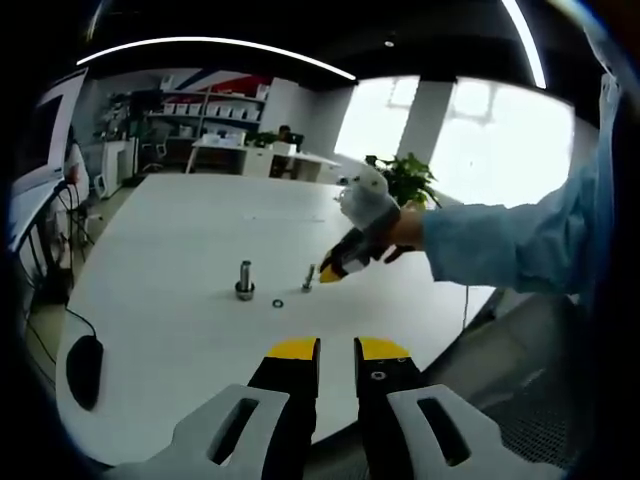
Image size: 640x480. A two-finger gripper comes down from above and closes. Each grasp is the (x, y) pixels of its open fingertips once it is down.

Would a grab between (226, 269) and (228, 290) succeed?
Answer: No

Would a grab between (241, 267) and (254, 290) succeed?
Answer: Yes

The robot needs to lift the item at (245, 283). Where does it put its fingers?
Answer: [[233, 279], [257, 280]]

